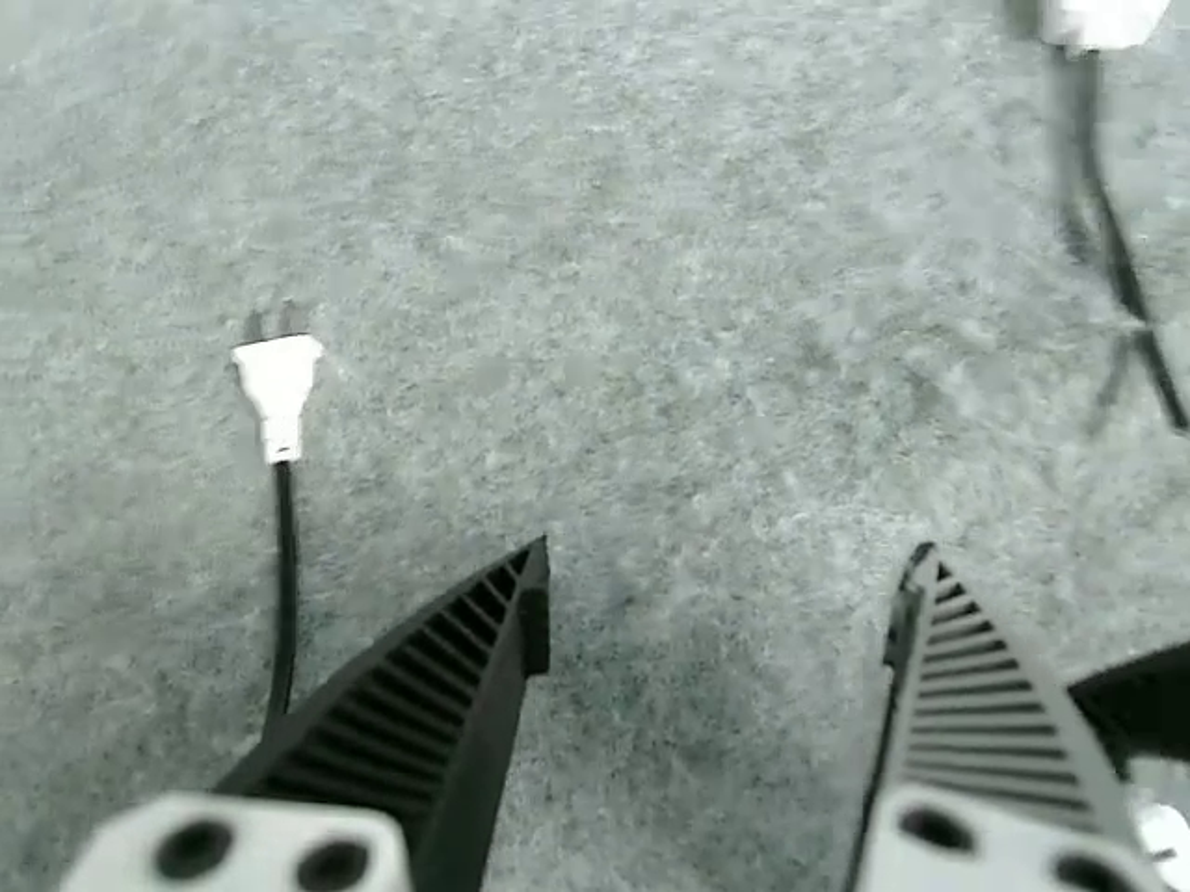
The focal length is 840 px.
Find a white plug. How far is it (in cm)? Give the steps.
Location: (279, 363)
Endpoints: (275, 338), (299, 458)
Apparent size = √((299 - 275)² + (458 - 338)²) = 122 px
True size ≈ 3.9 cm
Depth = focal length × true size / apparent size = 840 × 3.9 / 122 = 26.9 cm
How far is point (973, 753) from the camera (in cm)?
8.4
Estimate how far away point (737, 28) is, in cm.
28.6
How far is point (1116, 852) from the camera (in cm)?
6.9
